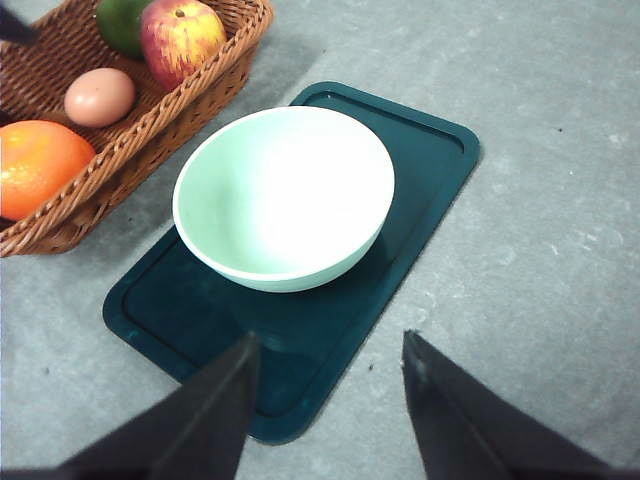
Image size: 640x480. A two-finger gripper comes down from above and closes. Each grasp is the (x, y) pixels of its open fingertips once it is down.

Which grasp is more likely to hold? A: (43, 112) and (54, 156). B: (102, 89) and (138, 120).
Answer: B

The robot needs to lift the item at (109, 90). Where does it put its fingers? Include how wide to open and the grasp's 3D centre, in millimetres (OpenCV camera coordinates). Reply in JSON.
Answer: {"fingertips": [[67, 141], [149, 81]], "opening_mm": 88, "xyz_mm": [-189, -111, 392]}

